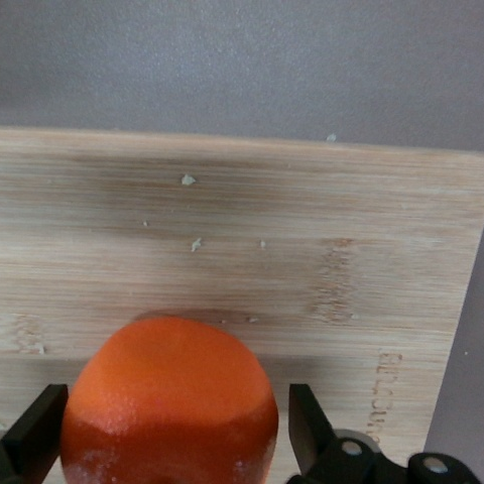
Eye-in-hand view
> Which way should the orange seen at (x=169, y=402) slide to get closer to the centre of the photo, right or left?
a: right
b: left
a: right
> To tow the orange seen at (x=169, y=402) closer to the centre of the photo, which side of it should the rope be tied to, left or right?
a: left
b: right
b: right
